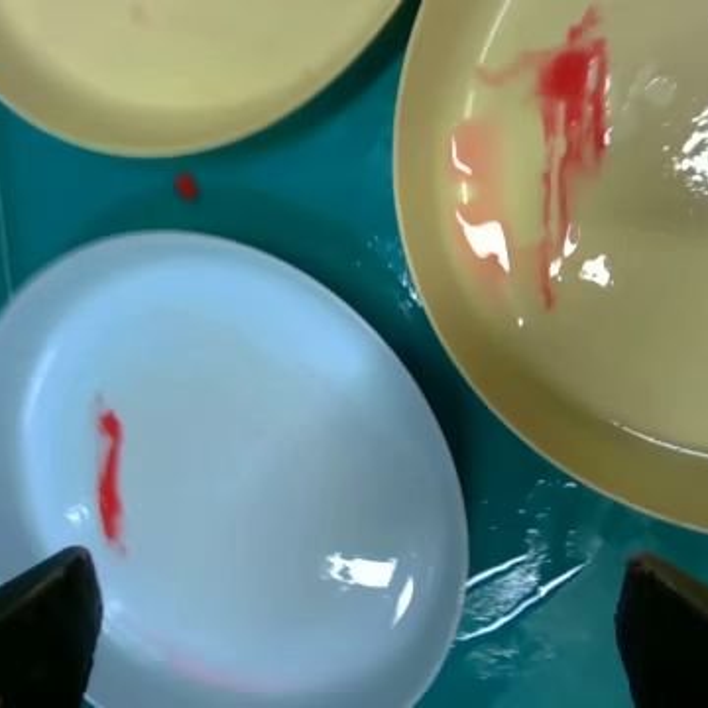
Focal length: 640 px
Would the gripper have to move left or right to meet the tray near (36, 195)?
=> left
How far does the hand need to go straight ahead to be even with the tray near (36, 195) in millimetres?
=> 159 mm
In the wrist camera image, does the gripper need to move up or down to point straight at the tray near (36, 195)?
=> up
